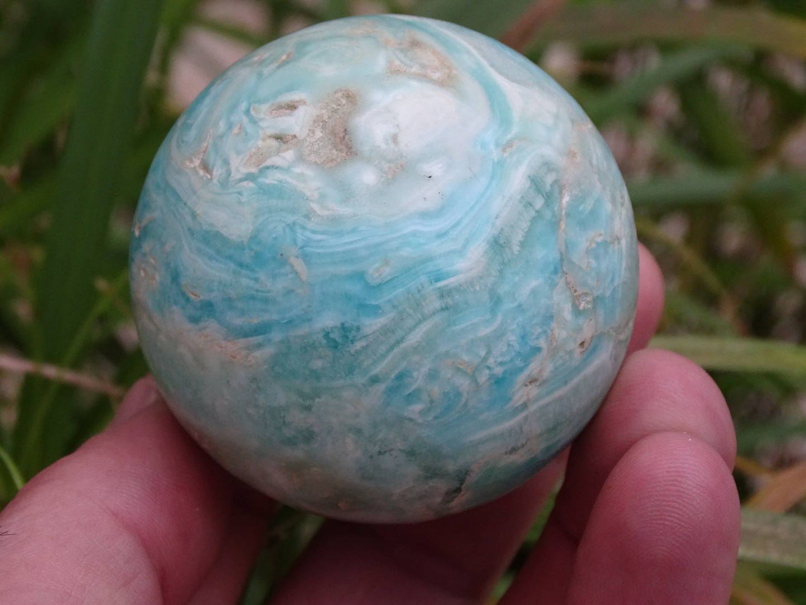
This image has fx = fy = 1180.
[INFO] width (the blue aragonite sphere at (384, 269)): 2.3 inches
